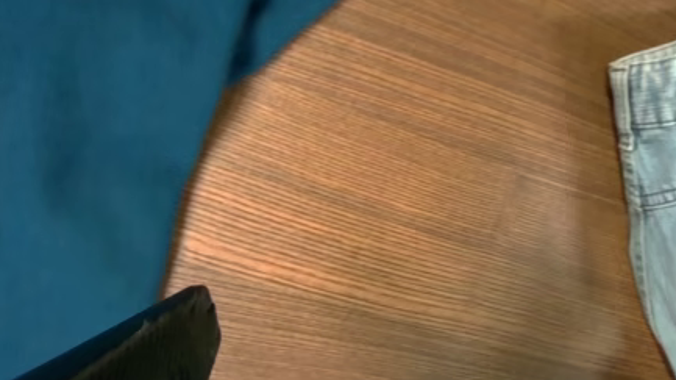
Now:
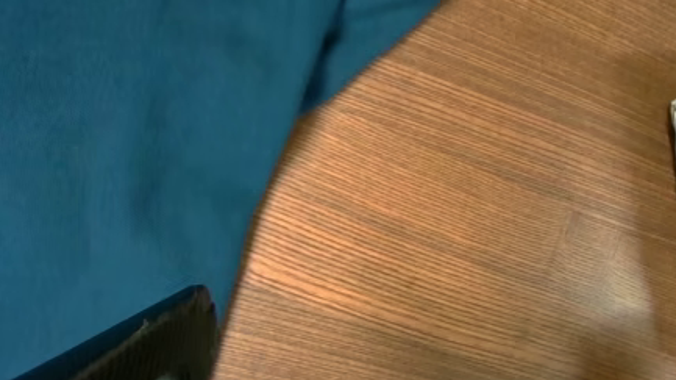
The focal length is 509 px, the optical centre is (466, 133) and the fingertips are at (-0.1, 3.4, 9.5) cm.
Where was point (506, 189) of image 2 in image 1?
[450, 155]
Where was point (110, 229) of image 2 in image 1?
[20, 211]
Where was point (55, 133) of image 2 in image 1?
out of view
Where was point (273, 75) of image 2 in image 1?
[196, 43]
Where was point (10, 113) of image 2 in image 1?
out of view
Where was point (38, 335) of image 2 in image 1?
out of view
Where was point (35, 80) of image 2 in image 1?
out of view
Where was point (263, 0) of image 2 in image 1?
out of view
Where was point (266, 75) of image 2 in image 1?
[187, 43]
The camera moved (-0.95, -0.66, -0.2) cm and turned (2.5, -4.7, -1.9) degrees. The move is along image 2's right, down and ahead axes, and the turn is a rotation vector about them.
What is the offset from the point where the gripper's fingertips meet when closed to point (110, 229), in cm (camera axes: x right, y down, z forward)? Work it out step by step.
Match in image 1: (20, 211)
Lens distortion: small
With the camera's turn undone = (20, 211) rotated by (-2.5, 4.7, 1.9) degrees = (84, 215)
Parallax in x = 84 - 110 = -26 px
Pixels from centre = 84 - 466 = -382 px
Depth = (focal length * move right - pixels from centre * move ahead) / parallax = (509 * (-0.95) - (-382) * (-0.2)) / (-26) = (-483.55 - 76.4) / (-26) = -559.95 / (-26) = 21.5 cm
Right of the camera: about -15.3 cm
Down from the camera: about 4.1 cm
From the fingertips = (right, down, depth) - fingertips = (-15.3, 4.1, 21.5) - (-0.1, 3.4, 9.5) = (-15.2, 0.7, 12.0) cm
If I closed now, would that point be between the fingertips? no
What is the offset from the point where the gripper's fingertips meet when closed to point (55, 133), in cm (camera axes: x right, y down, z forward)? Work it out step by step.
Match in image 1: out of view, so can't triangulate
Estimated depth: about 20.2 cm
Right of the camera: about -16.6 cm
Down from the camera: about 0.0 cm
From the fingertips = (right, down, depth) - fingertips = (-16.6, 0.0, 20.2) - (-0.1, 3.4, 9.5) = (-16.5, -3.4, 10.7) cm
If I closed now, would that point be between the fingertips? no
